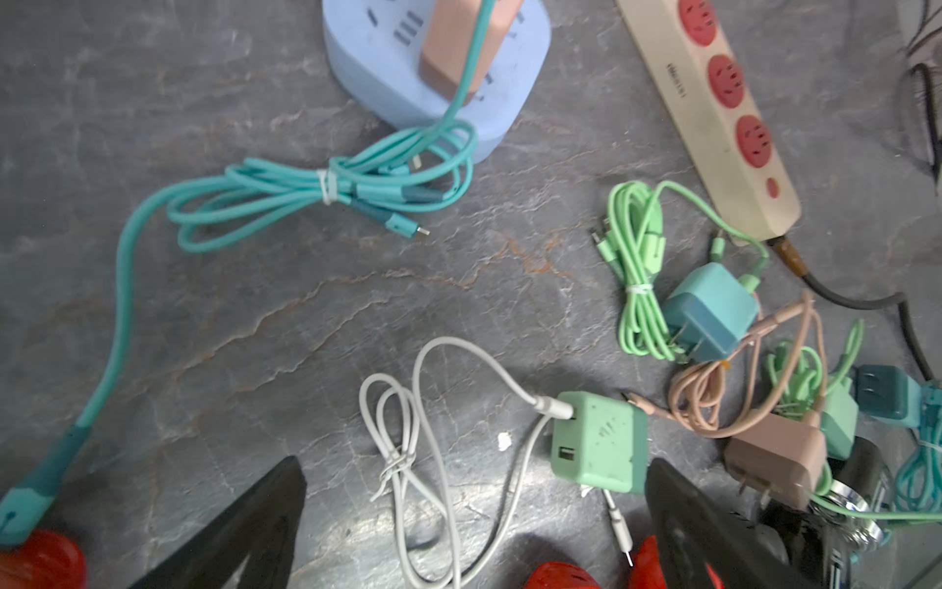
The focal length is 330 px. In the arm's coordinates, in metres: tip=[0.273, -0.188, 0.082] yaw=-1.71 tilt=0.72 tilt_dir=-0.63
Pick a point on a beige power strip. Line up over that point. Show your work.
Beige power strip: pixel (694, 70)
Going straight down, the gripper lands at: (425, 427)
Offset right in the picture ≈ 0.174 m
Offset up in the picture ≈ 0.208 m
Picture right, in the arm's axes = (cos(yaw), sin(yaw)) = (cos(-1.71), sin(-1.71)) = (-0.139, -0.990)
Picture up, in the arm's axes = (-sin(yaw), cos(yaw)) = (0.990, -0.139)
Move = offset right * picture right + offset up * picture up = 0.174 * (-0.139, -0.990) + 0.208 * (0.990, -0.139) = (0.182, -0.201) m
Target = tip + move = (0.273, -0.188) + (0.182, -0.201) = (0.455, -0.389) m
Distance to move = sqrt(0.182^2 + (-0.201)^2) = 0.271 m
Lined up before the move (within 0.02 m)? 0.271 >= 0.02, so no
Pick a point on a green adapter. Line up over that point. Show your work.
Green adapter: pixel (600, 442)
Going straight down, the gripper lands at: (425, 427)
Offset right in the picture ≈ 0.077 m
Offset up in the picture ≈ -0.007 m
Picture right, in the arm's axes = (cos(yaw), sin(yaw)) = (cos(-1.71), sin(-1.71)) = (-0.139, -0.990)
Picture up, in the arm's axes = (-sin(yaw), cos(yaw)) = (0.990, -0.139)
Move = offset right * picture right + offset up * picture up = 0.077 * (-0.139, -0.990) + (-0.007) * (0.990, -0.139) = (-0.018, -0.075) m
Target = tip + move = (0.273, -0.188) + (-0.018, -0.075) = (0.255, -0.263) m
Distance to move = sqrt((-0.018)^2 + (-0.075)^2) = 0.077 m
Lined up before the move (within 0.02 m)? 0.077 >= 0.02, so no
